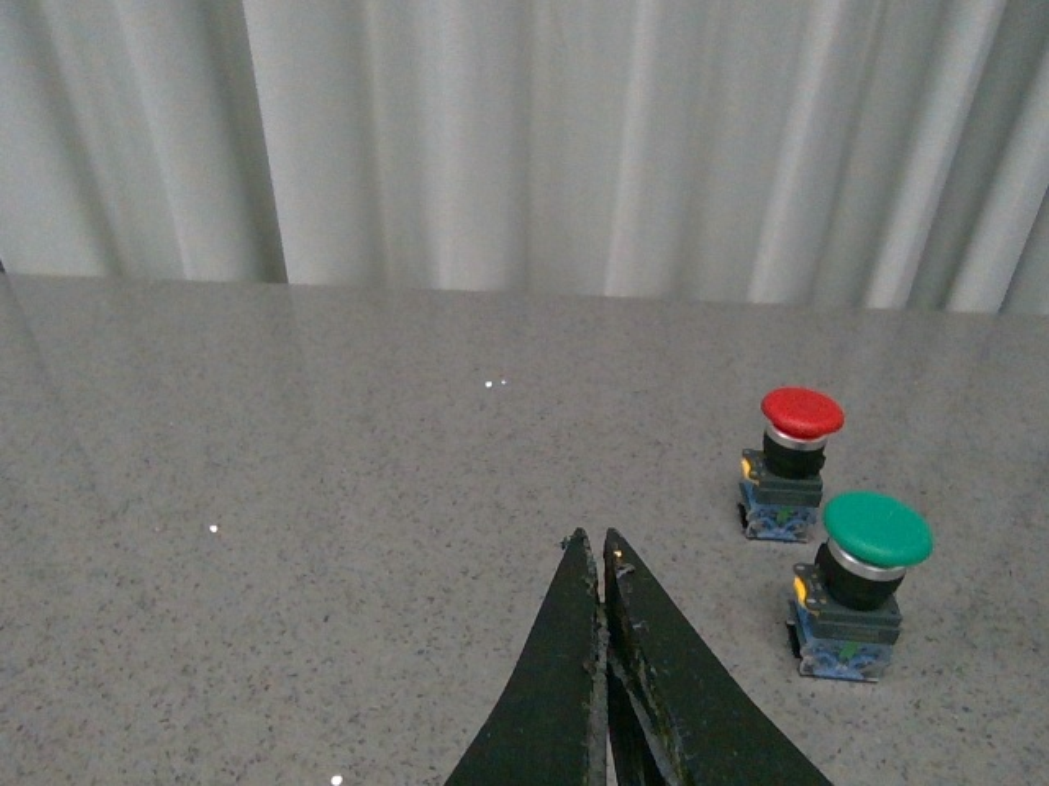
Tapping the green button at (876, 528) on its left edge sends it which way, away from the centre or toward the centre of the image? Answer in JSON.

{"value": "away from the centre"}

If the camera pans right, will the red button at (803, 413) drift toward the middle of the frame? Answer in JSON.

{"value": "yes"}

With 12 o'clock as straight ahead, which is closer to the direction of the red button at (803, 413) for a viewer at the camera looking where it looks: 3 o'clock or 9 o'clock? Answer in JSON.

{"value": "3 o'clock"}

